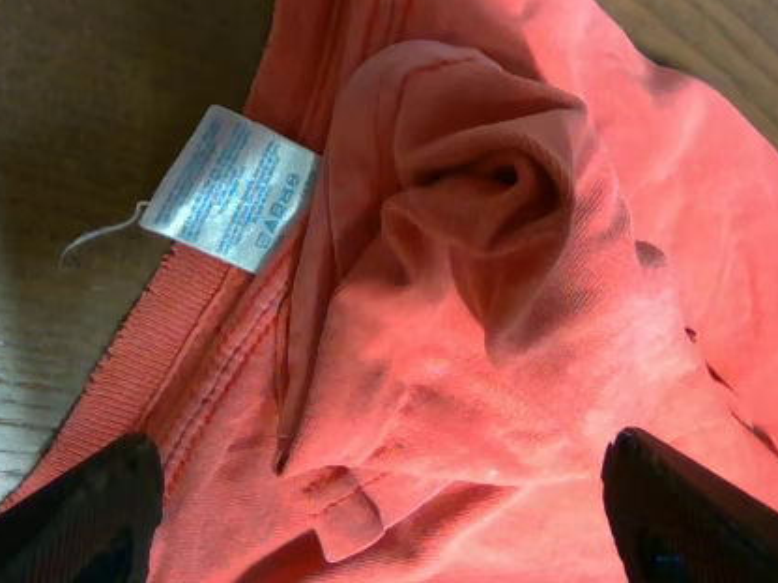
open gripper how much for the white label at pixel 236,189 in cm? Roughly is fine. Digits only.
3
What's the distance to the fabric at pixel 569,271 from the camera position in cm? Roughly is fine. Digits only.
13
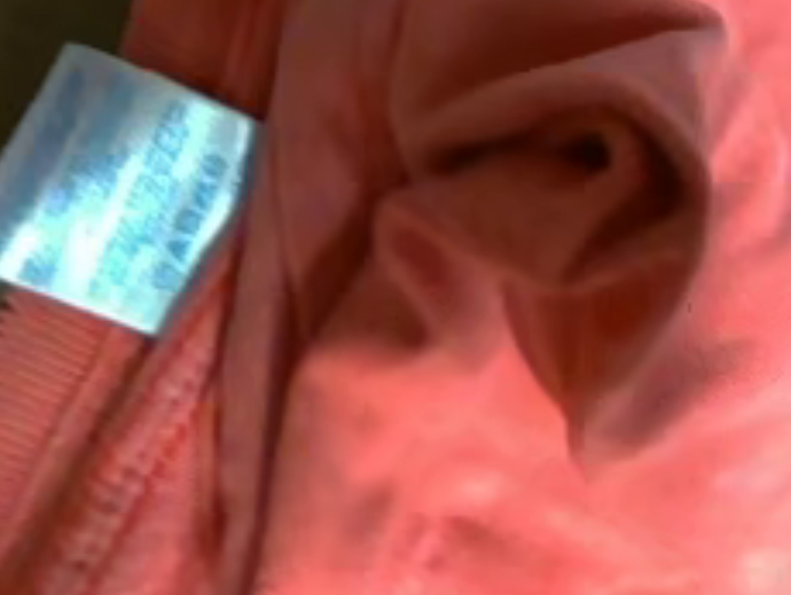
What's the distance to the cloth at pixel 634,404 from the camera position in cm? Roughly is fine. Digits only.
15
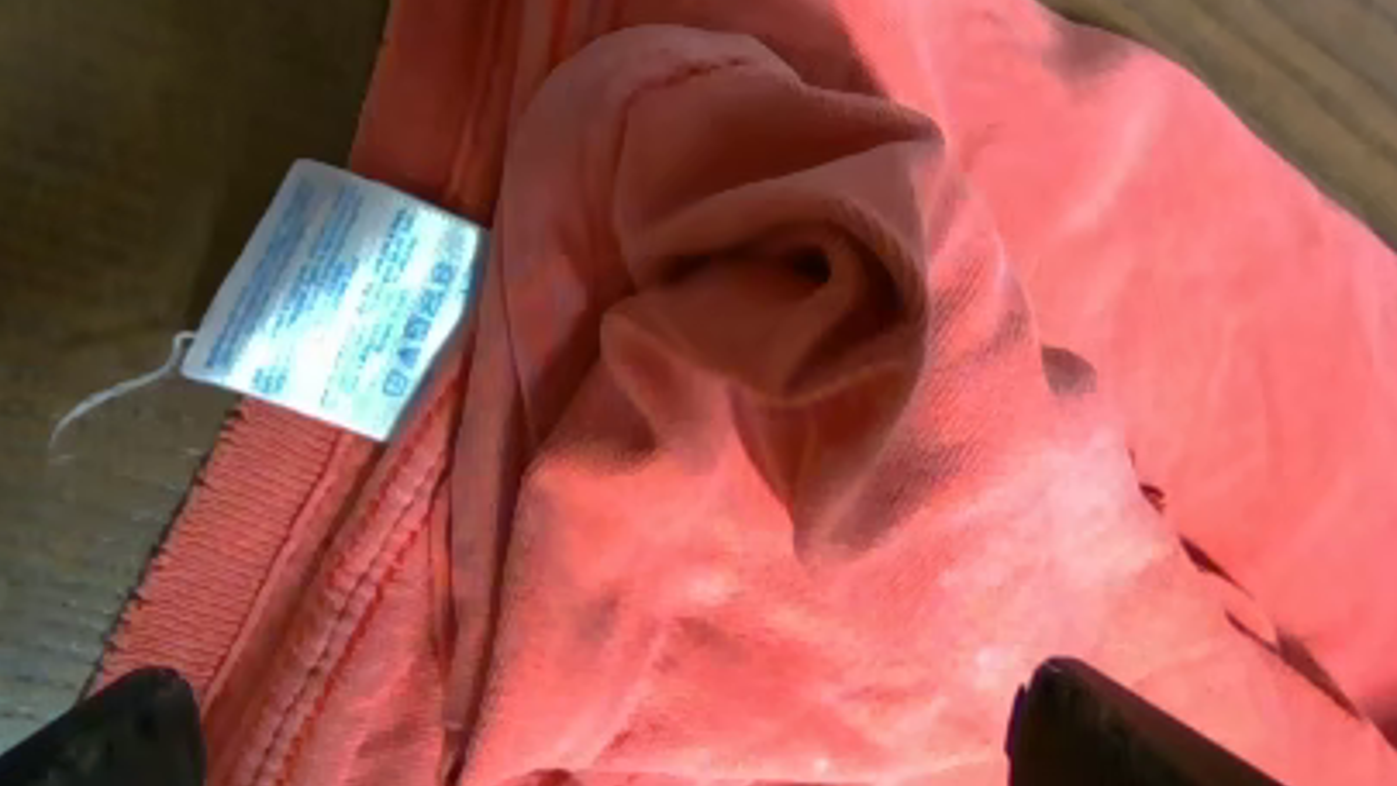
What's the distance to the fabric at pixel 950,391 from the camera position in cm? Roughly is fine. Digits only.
14
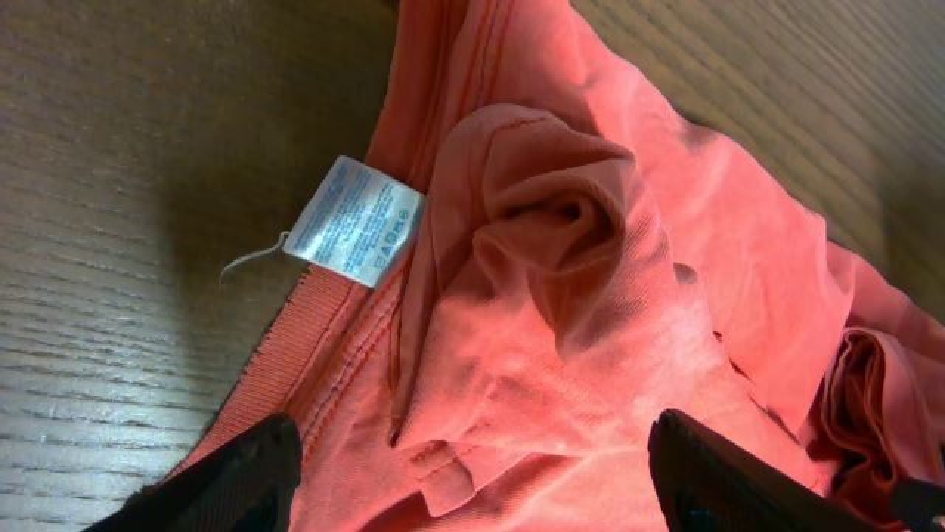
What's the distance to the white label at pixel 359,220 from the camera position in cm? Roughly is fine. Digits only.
14
